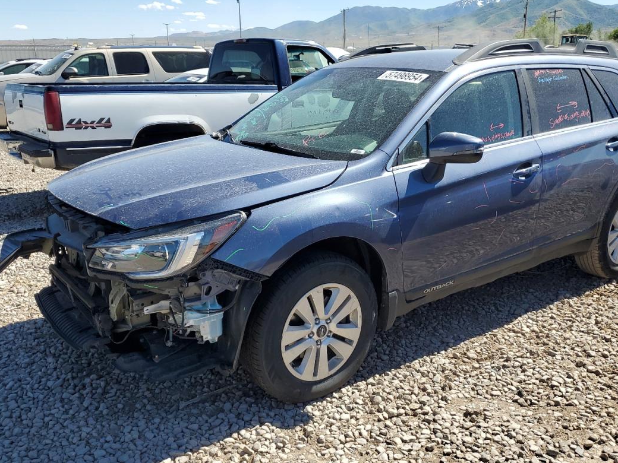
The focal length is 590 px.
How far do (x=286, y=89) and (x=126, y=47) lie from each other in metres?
8.64

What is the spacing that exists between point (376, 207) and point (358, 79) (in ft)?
4.22

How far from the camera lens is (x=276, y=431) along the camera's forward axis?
3167mm

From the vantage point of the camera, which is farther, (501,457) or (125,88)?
(125,88)

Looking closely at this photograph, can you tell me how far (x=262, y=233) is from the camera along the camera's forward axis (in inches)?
117

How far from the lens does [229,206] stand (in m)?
2.98

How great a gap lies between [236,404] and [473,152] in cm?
199

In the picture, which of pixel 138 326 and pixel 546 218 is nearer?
pixel 138 326

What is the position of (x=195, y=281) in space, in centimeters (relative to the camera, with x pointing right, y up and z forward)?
(-56, -25, 292)

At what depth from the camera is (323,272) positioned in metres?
3.16

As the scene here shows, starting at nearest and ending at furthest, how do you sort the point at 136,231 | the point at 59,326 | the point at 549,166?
1. the point at 136,231
2. the point at 59,326
3. the point at 549,166

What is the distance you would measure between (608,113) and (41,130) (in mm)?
5722

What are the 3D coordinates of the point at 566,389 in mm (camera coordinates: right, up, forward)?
(1583, -975, 3585)

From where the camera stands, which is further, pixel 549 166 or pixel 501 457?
pixel 549 166

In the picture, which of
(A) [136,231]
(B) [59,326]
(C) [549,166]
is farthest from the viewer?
(C) [549,166]

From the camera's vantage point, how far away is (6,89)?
7.63m

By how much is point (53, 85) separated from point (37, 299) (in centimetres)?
346

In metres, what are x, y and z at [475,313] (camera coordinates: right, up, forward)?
(1.30, -0.65, 4.59)

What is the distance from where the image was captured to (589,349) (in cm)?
405

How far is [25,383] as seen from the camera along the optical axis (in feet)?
11.9

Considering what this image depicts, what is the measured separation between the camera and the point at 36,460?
116 inches

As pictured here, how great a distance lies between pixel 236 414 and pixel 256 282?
2.75ft

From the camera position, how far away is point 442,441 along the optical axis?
122 inches
